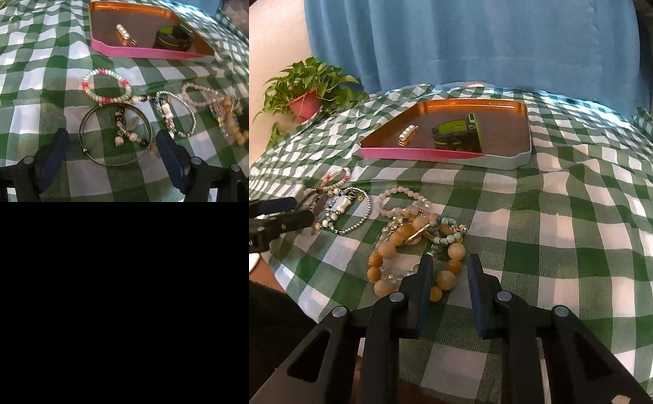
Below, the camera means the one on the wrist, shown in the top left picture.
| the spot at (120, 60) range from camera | 7.8 in |
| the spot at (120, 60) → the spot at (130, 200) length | 6.6 in |
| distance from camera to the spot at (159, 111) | 6.3 in |
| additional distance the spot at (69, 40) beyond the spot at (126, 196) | 4.1 in |
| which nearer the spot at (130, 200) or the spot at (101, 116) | the spot at (130, 200) |
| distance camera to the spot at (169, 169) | 3.3 in |
